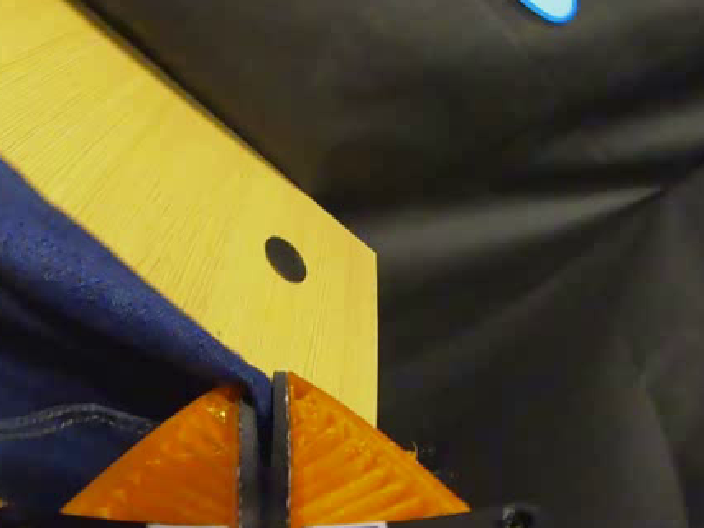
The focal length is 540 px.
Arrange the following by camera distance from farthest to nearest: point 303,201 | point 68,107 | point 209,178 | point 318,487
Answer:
point 303,201 → point 209,178 → point 68,107 → point 318,487

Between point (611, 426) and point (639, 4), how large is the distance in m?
0.585

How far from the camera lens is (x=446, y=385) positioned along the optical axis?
0.843 meters

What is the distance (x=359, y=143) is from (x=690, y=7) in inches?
16.72

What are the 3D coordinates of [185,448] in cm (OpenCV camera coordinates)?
(-3.4, 4.8, 10.6)

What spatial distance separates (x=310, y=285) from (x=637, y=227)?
0.476 meters

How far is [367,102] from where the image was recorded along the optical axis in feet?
1.663

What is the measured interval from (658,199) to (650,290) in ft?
0.468

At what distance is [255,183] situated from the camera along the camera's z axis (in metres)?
0.561

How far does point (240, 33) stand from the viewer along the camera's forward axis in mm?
421

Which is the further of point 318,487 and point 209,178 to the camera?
point 209,178

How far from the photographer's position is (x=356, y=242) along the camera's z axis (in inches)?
26.72

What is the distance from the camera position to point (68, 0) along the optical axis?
41.9 cm

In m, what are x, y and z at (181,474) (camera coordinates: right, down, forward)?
(-0.032, 0.051, 0.096)

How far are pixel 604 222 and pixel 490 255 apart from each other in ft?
0.570

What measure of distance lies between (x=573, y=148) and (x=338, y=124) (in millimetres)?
289

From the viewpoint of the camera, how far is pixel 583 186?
64.4 centimetres

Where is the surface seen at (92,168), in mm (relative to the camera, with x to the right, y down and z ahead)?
(-206, -80, 374)

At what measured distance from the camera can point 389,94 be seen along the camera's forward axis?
0.494 m

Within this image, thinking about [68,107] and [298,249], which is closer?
[68,107]

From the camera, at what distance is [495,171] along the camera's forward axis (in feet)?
2.042

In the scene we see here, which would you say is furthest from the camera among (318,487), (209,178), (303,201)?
(303,201)

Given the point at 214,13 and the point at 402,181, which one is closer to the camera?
the point at 214,13
